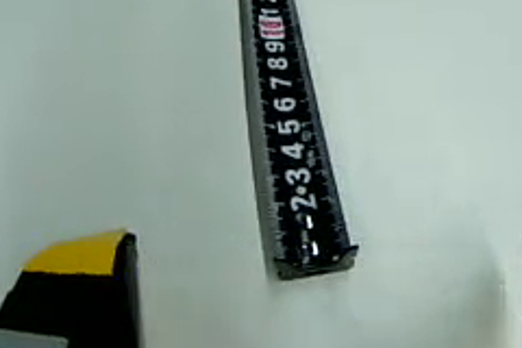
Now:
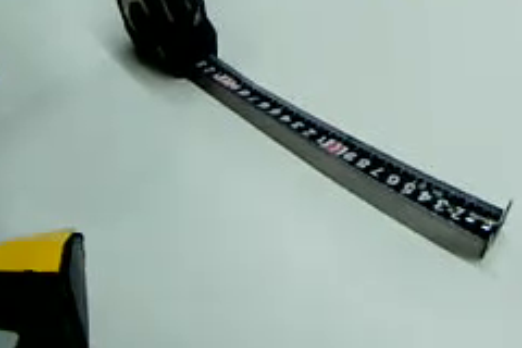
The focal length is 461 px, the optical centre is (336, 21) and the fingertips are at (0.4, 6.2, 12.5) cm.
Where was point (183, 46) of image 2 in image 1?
out of view
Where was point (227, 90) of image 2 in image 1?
out of view
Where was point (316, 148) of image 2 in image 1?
[253, 21]
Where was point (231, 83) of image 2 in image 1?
out of view
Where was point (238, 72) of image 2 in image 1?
out of view
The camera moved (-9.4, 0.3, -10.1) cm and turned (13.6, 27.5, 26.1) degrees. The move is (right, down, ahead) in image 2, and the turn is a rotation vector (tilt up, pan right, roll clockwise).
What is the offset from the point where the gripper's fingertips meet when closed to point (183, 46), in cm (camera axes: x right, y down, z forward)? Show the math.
Match in image 1: out of view, so can't triangulate
Depth ≈ 32.0 cm
Right of the camera ≈ -11.0 cm
Down from the camera ≈ 1.8 cm
Offset = (right, down, depth) − fingertips = (-11.0, 1.8, 32.0) − (0.4, 6.2, 12.5) = (-11.4, -4.4, 19.5) cm
Would closing now pinch that exact spot? no
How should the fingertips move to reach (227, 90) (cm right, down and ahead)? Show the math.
Match in image 1: out of view, so can't triangulate
Depth ≈ 29.9 cm
Right of the camera ≈ -7.3 cm
Down from the camera ≈ 4.6 cm
Offset = (right, down, depth) − fingertips = (-7.3, 4.6, 29.9) − (0.4, 6.2, 12.5) = (-7.7, -1.6, 17.4) cm
Would closing now pinch that exact spot? no
